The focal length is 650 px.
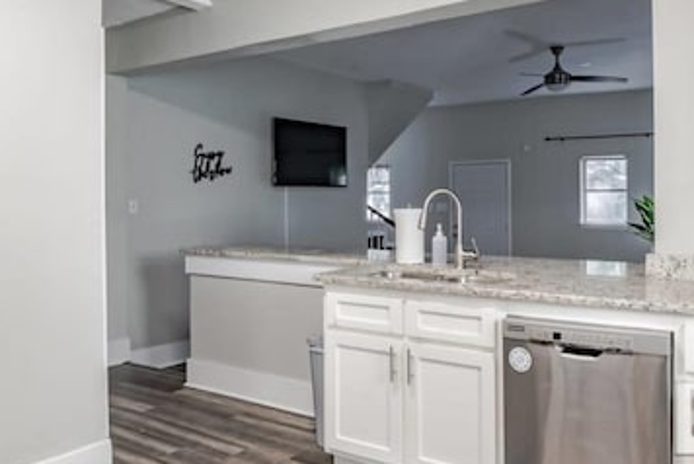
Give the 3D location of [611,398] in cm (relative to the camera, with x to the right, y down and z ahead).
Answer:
(87, 54, 213)

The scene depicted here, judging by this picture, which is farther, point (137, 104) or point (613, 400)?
point (137, 104)

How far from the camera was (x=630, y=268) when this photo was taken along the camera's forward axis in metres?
2.89

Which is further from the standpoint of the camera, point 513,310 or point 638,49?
point 638,49

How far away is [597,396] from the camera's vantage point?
2157mm

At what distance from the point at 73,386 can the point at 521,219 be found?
6889 millimetres

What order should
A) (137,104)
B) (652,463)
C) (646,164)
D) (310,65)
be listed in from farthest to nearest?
(646,164)
(310,65)
(137,104)
(652,463)

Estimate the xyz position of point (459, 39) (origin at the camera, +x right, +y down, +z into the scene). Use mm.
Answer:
(925, -1584, 5205)

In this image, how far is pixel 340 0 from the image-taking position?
3.40m

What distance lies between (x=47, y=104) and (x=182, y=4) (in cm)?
152

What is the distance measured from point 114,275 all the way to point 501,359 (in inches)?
129

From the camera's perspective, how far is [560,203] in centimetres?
839

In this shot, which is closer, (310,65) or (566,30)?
(566,30)

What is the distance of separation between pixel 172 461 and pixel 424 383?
4.33 ft

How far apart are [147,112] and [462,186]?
5367 millimetres

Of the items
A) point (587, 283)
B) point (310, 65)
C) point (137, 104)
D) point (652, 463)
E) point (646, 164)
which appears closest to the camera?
point (652, 463)

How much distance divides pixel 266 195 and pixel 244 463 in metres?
3.03

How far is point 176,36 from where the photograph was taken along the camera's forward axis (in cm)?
423

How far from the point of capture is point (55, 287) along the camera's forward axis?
2.75 m

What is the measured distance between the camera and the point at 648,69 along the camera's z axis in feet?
21.4

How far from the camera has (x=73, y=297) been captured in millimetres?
2816

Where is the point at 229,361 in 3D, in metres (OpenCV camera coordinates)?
(-0.72, 0.79, 4.13)

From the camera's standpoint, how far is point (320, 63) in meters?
6.00
